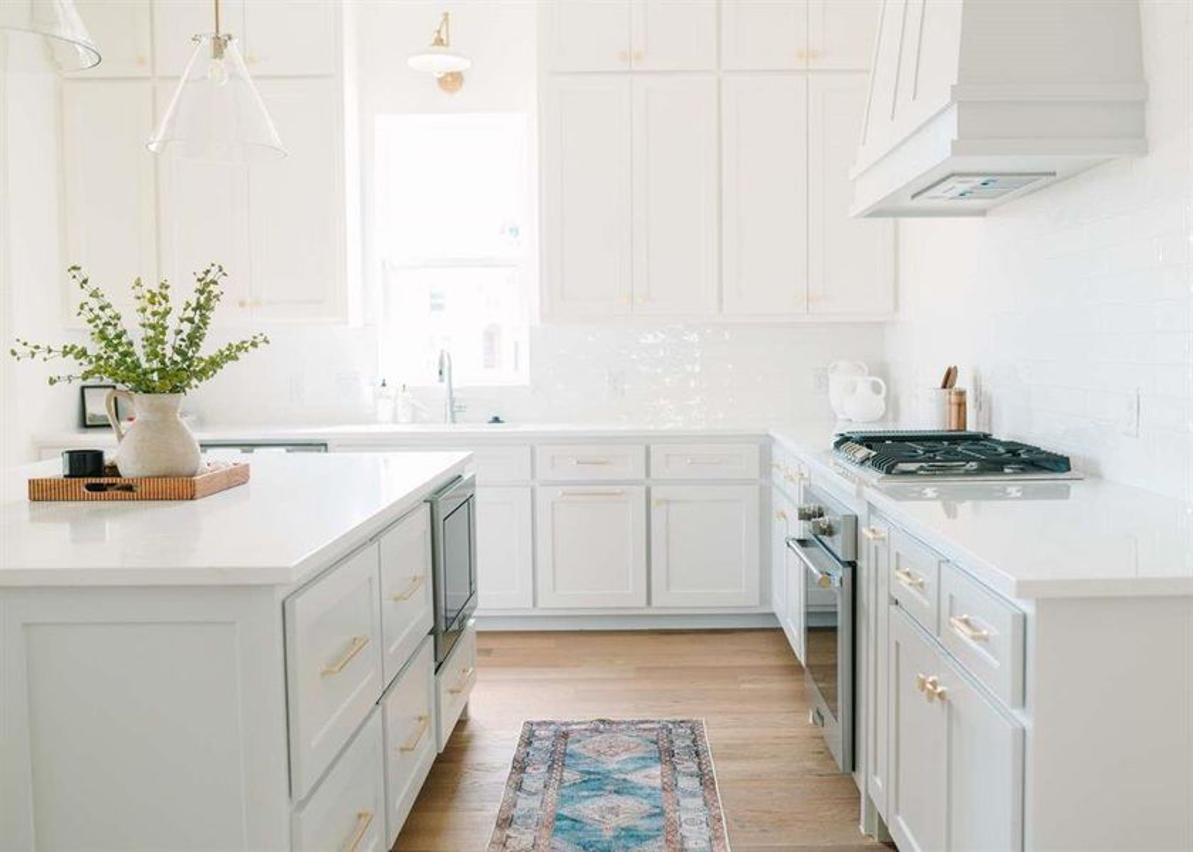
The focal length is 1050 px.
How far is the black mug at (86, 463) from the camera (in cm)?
247.7
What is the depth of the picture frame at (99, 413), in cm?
497.3
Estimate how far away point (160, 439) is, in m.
2.48
